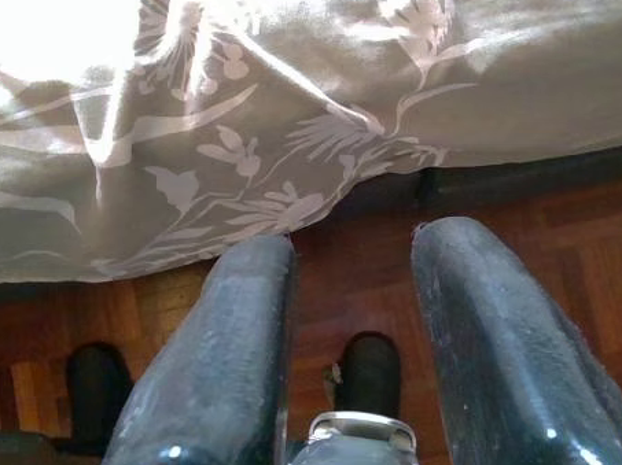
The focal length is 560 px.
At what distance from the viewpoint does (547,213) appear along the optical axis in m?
0.659

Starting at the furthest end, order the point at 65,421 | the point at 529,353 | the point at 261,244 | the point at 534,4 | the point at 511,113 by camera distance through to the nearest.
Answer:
the point at 65,421, the point at 511,113, the point at 534,4, the point at 261,244, the point at 529,353

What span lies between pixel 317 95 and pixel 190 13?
0.073m

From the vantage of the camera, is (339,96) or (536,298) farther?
(339,96)

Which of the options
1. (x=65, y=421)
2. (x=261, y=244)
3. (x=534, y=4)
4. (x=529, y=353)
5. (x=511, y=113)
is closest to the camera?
(x=529, y=353)

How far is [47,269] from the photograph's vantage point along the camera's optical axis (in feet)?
1.328

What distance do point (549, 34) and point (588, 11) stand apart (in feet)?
0.067

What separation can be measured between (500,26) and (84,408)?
2.121ft

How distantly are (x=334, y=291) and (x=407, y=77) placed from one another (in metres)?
0.440

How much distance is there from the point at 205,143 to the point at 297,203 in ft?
0.351

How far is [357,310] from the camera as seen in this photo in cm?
68.6

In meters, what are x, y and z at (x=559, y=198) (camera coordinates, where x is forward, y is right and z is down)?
(0.657, 0.308, -0.043)

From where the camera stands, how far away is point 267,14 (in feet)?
0.857

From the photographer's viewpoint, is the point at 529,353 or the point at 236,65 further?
the point at 236,65

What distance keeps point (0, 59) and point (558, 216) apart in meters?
0.600

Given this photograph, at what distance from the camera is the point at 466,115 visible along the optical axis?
0.307 m

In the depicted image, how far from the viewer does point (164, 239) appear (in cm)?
38.8

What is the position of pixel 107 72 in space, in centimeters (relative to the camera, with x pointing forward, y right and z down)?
(27.1, -9.9, -7.9)

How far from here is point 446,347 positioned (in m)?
0.082

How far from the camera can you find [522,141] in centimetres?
33.7

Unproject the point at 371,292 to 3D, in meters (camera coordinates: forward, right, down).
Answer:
(0.684, 0.076, 0.075)

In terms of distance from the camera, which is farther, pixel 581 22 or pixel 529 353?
pixel 581 22

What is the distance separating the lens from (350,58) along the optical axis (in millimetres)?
272
